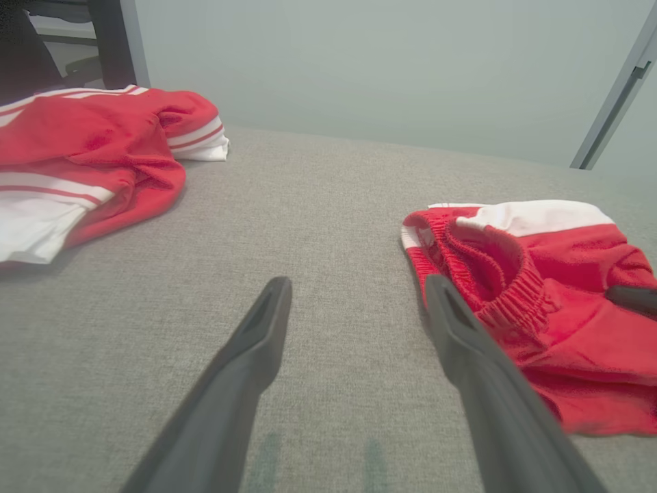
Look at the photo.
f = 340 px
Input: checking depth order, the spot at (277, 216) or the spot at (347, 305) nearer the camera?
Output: spot at (347, 305)
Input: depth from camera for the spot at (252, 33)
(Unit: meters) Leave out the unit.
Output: 0.633
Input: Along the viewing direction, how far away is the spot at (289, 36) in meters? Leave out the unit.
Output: 0.633
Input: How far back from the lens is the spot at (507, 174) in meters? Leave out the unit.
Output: 0.387
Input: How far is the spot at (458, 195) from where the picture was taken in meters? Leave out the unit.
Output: 0.323
